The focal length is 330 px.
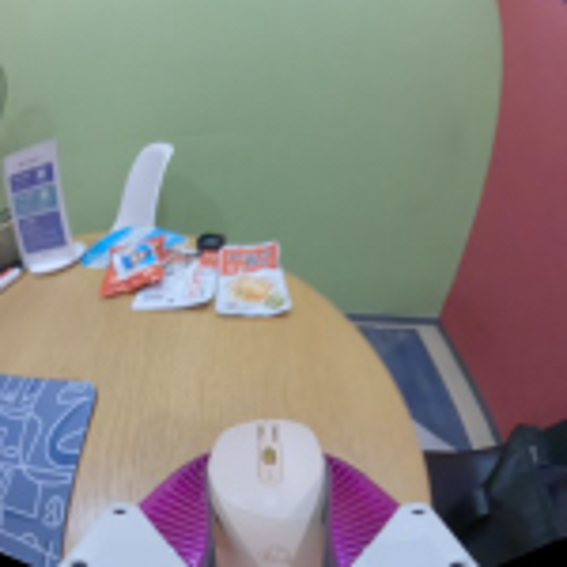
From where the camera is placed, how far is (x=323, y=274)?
142.6cm

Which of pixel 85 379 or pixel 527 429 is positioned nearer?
pixel 85 379

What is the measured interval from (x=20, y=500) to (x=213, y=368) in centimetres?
21.8

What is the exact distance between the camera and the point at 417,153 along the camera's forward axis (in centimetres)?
115.6

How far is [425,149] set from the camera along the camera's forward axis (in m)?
1.147

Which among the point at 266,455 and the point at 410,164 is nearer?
the point at 266,455

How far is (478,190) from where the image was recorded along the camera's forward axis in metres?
1.247

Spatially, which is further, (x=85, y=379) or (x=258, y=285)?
(x=258, y=285)

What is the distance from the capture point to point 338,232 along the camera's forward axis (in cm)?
132.7

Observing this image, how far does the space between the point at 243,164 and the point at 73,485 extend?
1.131 meters

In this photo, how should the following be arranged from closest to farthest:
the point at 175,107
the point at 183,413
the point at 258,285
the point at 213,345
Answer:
the point at 183,413, the point at 213,345, the point at 258,285, the point at 175,107

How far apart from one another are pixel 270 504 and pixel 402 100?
1.299m

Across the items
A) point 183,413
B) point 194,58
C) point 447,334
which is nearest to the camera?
point 183,413

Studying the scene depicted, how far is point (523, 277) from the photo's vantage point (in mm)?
1015

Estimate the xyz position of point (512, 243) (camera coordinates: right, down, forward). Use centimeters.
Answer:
(91.0, -19.8, 107.9)

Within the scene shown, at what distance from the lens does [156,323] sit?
0.343 metres

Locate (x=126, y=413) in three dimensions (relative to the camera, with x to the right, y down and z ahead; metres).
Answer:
(-0.132, 0.106, 0.240)

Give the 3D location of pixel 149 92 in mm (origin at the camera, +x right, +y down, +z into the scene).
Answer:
(-446, -692, 944)

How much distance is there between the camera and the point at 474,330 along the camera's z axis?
131.5 centimetres

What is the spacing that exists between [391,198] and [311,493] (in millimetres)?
1300

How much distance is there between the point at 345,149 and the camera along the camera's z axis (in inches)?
44.92

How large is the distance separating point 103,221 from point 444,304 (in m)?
1.634

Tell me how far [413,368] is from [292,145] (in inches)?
42.10
